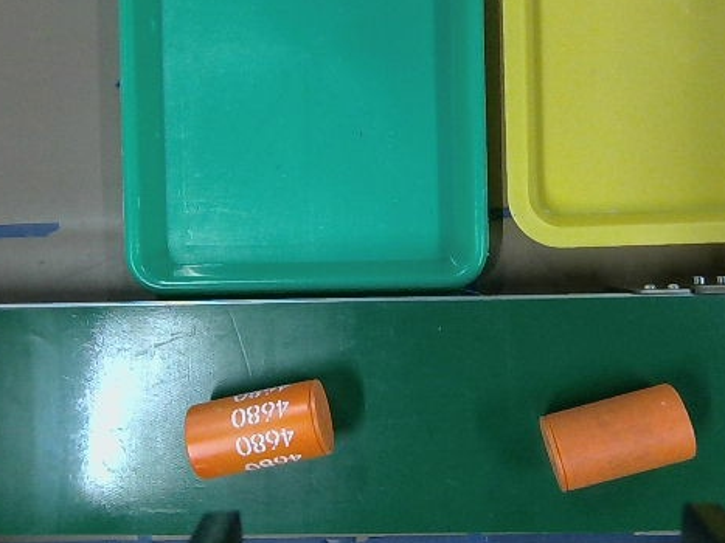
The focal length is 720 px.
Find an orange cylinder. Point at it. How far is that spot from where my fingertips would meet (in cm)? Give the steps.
Where the fingertips would meet: pixel (456, 523), depth ≈ 16.0 cm
Orange cylinder: pixel (634, 433), depth ≈ 43.2 cm
Ahead = object depth - fingertip depth = 43.2 - 16.0 = 27.2 cm
Right of the fingertips ≈ 12.6 cm
Down from the fingertips ≈ 4.4 cm
Straight-line distance = √(ahead² + right² + down²) = √(27.2² + 12.6² + 4.4²) = 30.3 cm
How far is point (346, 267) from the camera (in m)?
0.51
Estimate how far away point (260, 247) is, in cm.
52.3
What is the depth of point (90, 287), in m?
0.53
